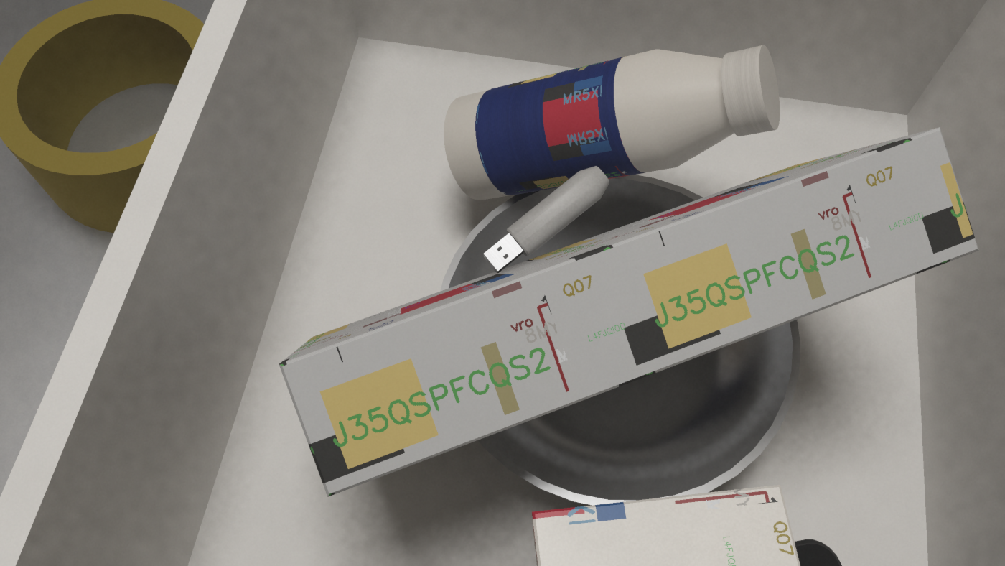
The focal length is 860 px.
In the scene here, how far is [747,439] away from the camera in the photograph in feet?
1.06

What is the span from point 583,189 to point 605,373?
0.290ft

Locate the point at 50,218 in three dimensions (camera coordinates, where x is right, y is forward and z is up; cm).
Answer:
(-20.8, 39.6, 3.0)

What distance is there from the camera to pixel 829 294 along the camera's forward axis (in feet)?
0.80

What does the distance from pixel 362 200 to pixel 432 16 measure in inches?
3.90

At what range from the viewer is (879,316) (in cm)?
37.6

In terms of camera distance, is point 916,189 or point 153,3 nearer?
point 916,189

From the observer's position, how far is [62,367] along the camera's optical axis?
23.7 centimetres

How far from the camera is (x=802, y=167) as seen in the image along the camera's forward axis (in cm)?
29.2

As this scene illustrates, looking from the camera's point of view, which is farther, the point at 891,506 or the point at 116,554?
the point at 891,506

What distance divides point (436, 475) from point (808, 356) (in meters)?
0.17

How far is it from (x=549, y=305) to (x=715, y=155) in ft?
0.69

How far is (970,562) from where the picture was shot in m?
0.30

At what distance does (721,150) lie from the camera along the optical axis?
41.4 cm

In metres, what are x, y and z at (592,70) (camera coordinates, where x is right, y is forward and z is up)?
(0.034, 0.322, 0.079)

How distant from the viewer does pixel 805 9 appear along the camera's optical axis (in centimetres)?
37.7

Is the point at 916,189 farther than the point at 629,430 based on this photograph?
No

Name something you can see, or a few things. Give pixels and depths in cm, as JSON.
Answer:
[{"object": "bottle", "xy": [607, 119], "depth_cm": 31.2}]
